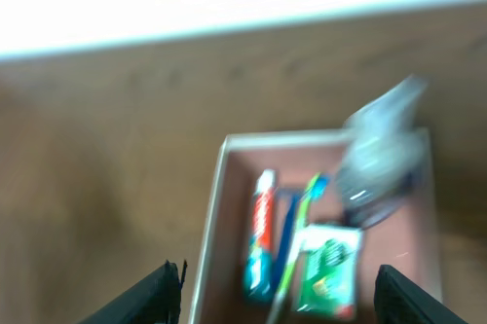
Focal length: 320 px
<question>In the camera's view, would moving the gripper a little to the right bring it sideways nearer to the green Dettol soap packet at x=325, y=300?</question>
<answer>yes</answer>
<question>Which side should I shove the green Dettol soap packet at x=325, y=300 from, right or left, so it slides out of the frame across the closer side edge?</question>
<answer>left</answer>
